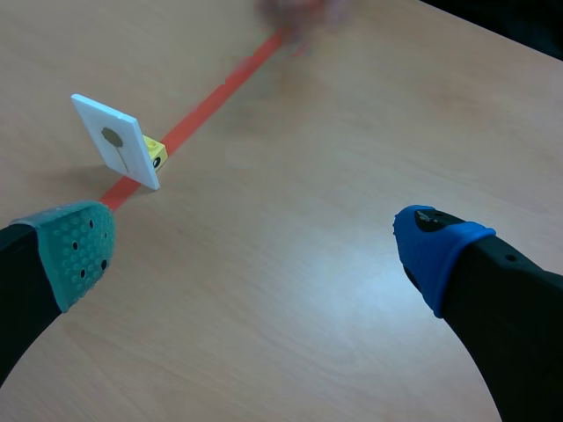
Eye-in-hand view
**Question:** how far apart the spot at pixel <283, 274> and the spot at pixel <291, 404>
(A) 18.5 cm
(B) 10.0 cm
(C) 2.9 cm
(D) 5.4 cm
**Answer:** B

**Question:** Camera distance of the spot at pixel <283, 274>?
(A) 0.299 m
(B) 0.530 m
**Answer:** A

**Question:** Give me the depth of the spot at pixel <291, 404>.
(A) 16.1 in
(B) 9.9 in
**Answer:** B

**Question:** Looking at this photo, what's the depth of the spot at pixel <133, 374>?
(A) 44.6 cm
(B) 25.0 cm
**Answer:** B

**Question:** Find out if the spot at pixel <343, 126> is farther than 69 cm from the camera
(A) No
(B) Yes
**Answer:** A

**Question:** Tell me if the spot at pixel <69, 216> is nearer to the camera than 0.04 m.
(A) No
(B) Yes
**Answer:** A

